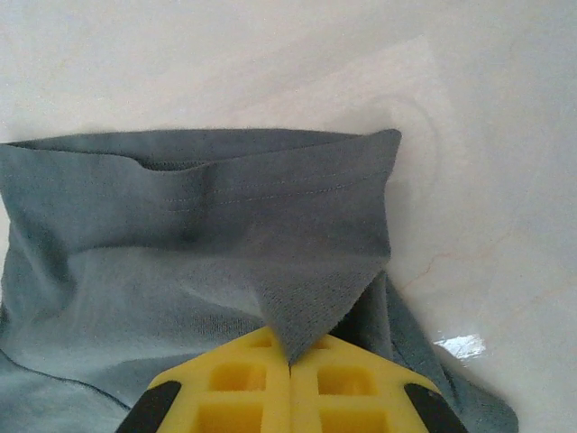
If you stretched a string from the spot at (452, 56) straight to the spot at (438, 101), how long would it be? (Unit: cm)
1.8

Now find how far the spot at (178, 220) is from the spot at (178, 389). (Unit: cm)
12.0

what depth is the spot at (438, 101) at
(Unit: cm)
14.4

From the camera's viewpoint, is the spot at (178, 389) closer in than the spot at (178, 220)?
Yep

